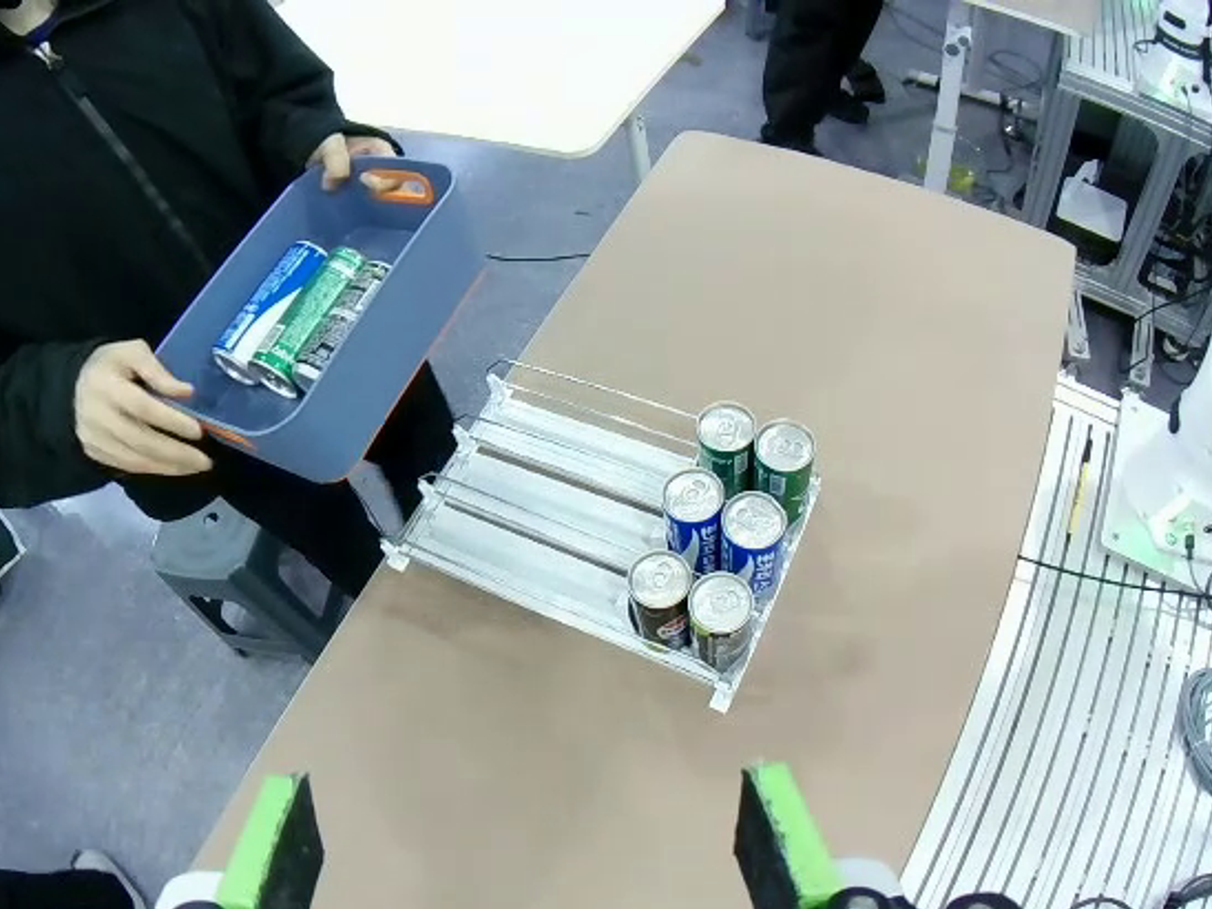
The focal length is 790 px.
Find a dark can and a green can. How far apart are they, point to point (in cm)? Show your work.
Dark can: at (662, 576), depth ≈ 63.2 cm
Green can: at (297, 326), depth ≈ 67.0 cm
Difference in the image plane ≈ 38.2 cm
Depth difference = 67.0 - 63.2 = 3.8 cm
Total distance = √(difference in the image plane² + depth difference²) = √(38.2² + 3.8²) = 38.4 cm
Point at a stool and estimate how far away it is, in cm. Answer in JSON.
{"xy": [213, 554], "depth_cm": 147.9}
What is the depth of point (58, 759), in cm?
182.3
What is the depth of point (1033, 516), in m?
0.828
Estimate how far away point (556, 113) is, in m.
1.149
